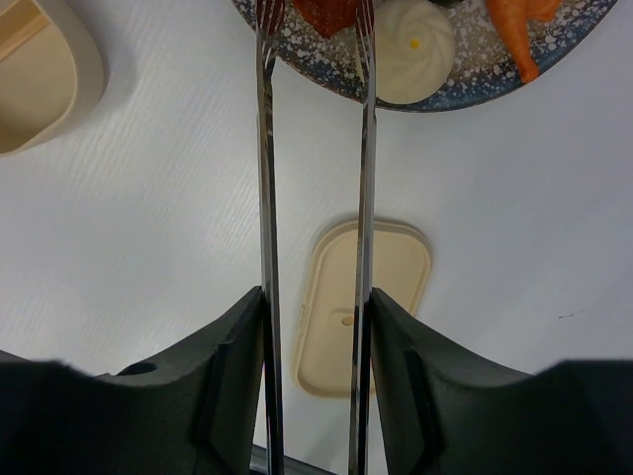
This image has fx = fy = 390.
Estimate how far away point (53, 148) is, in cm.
27.0
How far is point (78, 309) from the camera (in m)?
0.328
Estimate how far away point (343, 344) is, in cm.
35.3
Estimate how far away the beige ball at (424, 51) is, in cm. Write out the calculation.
Real size ~ 4.6 cm
Edge pixels: (375, 51), (454, 51)
Apparent size = 454 - 375 = 79 px
Depth = focal length * real size / apparent size = 390 * 4.6 / 79 = 22.7 cm
